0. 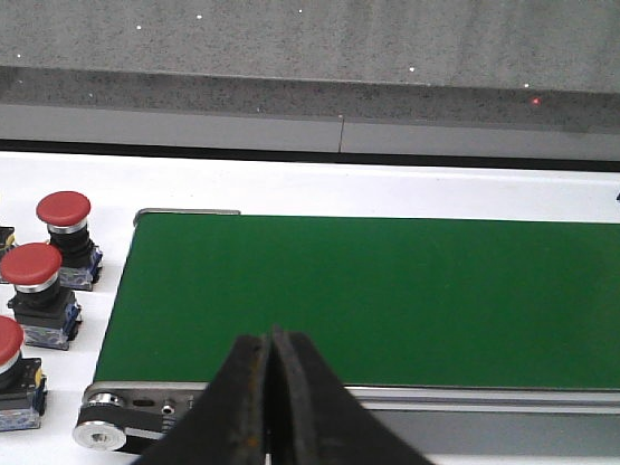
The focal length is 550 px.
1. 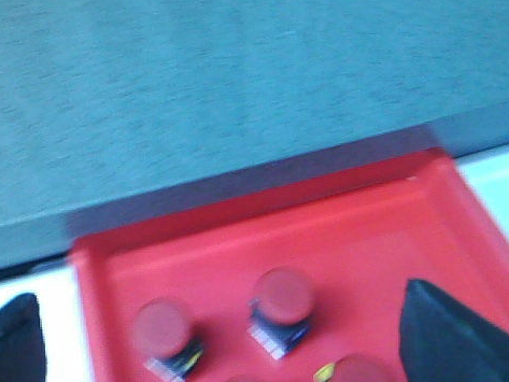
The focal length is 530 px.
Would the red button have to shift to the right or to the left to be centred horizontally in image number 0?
right
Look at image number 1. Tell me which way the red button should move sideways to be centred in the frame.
right
